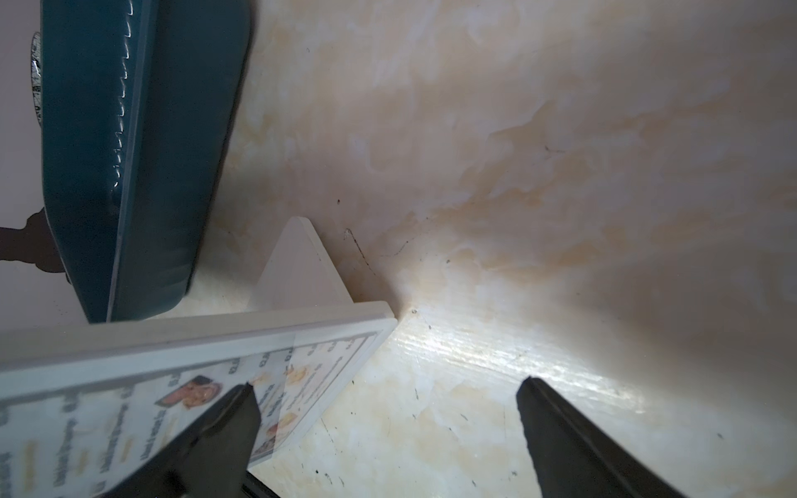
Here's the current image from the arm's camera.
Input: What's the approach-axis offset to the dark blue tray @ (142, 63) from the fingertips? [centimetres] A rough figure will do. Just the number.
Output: 13
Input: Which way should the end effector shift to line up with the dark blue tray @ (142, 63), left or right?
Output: left
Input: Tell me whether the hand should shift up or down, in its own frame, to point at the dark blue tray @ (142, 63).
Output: up
